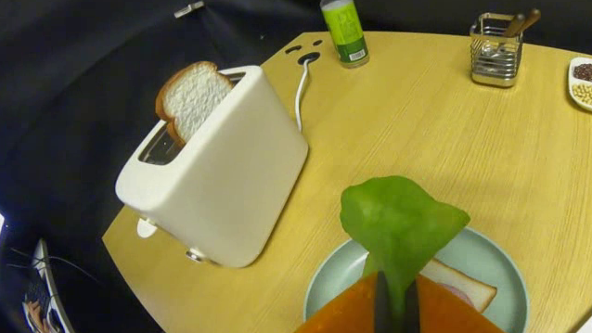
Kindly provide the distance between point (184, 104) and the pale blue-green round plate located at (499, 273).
About 34.2 centimeters, straight-line.
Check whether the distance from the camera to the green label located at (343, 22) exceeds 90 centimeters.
no
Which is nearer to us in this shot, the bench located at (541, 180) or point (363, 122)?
The bench located at (541, 180) is closest.
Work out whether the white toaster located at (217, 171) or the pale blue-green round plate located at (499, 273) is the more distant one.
The white toaster is more distant.
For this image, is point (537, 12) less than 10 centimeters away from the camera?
no
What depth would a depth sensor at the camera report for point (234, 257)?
About 32.1 centimeters from the camera.
